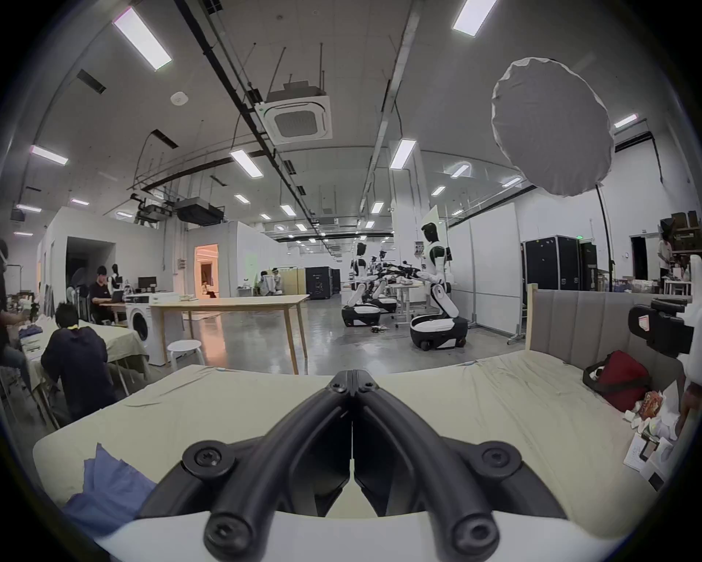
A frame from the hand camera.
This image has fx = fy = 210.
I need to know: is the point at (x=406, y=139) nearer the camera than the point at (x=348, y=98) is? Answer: yes
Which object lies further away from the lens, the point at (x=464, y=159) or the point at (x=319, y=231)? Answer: point at (x=319, y=231)
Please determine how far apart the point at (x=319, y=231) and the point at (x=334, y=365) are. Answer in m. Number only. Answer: 7.09
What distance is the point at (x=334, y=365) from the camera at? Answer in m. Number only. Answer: 2.14
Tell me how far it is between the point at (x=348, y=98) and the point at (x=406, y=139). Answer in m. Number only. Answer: 2.09
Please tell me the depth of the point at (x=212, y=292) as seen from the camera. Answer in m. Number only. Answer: 6.45
